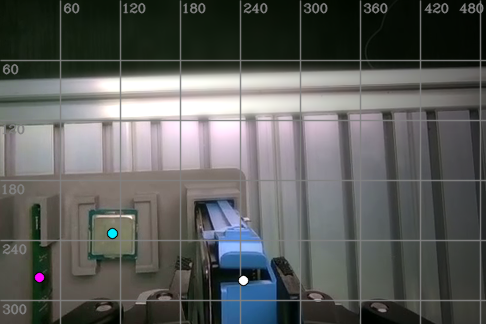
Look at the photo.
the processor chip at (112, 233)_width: 0.036 meters
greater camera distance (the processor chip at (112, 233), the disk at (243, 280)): the processor chip
